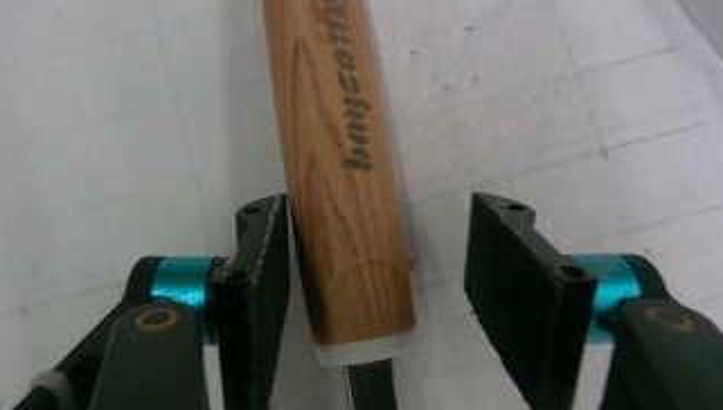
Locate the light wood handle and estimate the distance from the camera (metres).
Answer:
(341, 138), 0.093 metres

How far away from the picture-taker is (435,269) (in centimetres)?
11.4

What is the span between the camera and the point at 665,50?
0.122 metres

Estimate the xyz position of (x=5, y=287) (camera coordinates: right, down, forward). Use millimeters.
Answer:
(-84, 19, 109)

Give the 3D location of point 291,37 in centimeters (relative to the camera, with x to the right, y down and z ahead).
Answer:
(-1.4, -3.4, 9.8)

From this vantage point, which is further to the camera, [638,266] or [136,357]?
[638,266]

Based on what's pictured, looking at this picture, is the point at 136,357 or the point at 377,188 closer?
the point at 136,357

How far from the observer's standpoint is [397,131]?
0.384 feet

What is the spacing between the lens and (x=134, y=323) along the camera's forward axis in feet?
0.202

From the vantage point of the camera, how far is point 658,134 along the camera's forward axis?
120 mm

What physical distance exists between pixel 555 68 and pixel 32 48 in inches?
5.03

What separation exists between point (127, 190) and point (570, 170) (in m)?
0.105

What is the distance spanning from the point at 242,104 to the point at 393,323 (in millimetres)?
64

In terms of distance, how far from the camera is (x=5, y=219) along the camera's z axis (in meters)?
0.111

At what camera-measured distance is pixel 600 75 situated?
121 mm

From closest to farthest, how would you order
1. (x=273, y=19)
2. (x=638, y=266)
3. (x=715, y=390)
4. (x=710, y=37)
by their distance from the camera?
1. (x=715, y=390)
2. (x=638, y=266)
3. (x=273, y=19)
4. (x=710, y=37)

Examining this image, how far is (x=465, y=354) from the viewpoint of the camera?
112 mm

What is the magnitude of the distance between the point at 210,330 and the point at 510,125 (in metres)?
0.083
